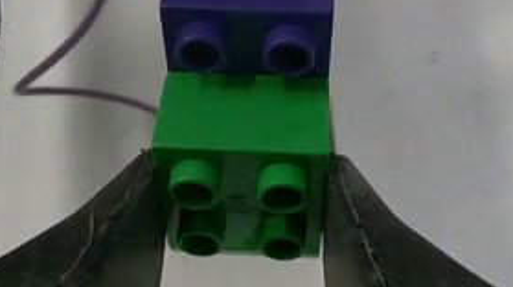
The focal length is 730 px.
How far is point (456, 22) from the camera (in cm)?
46.7
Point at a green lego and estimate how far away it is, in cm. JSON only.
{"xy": [241, 140], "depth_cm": 12.5}
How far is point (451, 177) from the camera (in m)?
0.437
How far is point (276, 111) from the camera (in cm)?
13.0
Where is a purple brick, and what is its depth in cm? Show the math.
Pixel: (225, 24)
Edges: (162, 23), (331, 29)
Apparent size = √((331 - 162)² + (29 - 23)²) = 169 px
Actual size ≈ 3.0 cm
Depth = focal length · actual size / apparent size = 730 · 3.0 / 169 = 13.0 cm
